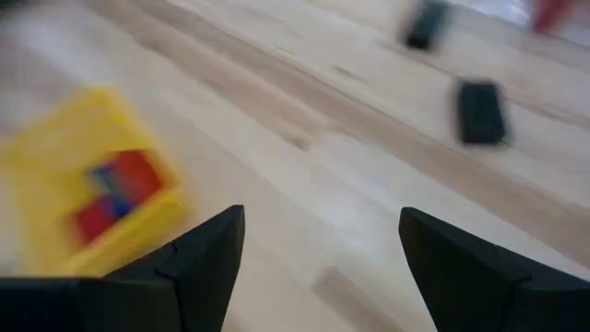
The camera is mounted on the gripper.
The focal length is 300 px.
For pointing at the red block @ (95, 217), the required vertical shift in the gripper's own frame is down.
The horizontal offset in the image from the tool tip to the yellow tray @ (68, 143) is 22.8 cm to the left.
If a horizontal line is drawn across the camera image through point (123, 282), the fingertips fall above it.
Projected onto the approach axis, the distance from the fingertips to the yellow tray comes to 17.9 cm.
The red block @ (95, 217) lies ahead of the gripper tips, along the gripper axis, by 12.5 cm.
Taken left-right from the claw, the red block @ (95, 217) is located 18.0 cm to the left.
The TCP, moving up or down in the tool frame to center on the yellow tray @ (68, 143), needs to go 2.2 cm down.
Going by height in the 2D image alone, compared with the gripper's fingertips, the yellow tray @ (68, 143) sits higher.
